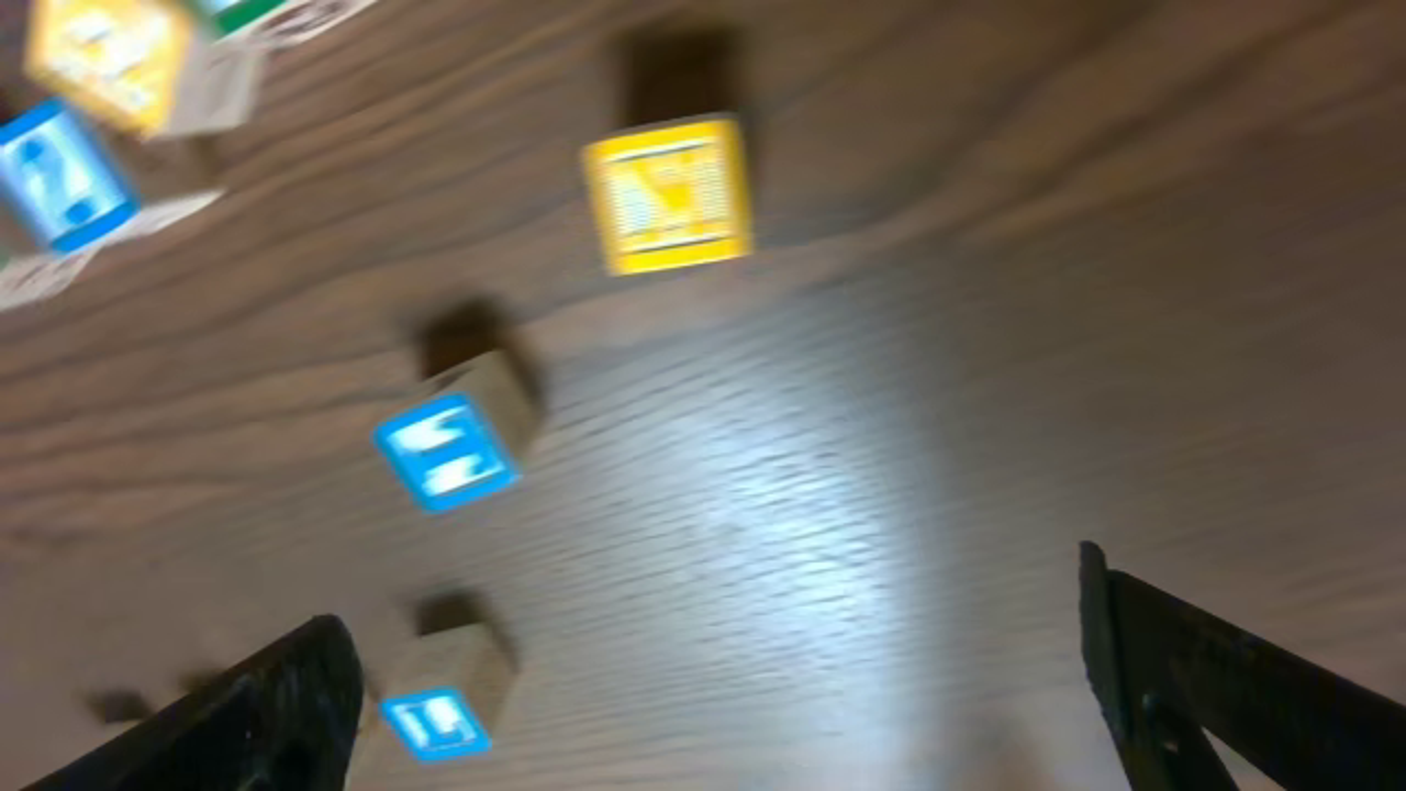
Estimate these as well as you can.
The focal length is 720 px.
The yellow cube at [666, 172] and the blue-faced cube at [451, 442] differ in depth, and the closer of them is the yellow cube.
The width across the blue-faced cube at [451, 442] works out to 4.2 cm.
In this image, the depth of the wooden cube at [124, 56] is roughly 15.8 cm.
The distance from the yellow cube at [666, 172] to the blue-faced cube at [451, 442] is 9.3 cm.
